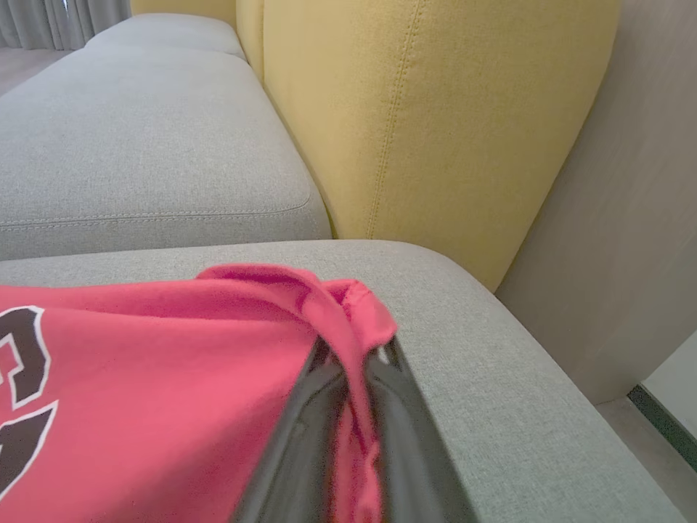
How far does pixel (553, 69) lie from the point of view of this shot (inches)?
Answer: Approx. 16.5 inches
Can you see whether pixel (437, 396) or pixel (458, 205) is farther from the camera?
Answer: Pixel (458, 205)
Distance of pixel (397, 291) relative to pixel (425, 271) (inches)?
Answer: Approx. 2.3 inches
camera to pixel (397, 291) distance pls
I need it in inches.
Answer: Approx. 12.7 inches
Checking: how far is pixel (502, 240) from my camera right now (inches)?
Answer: Approx. 22.2 inches
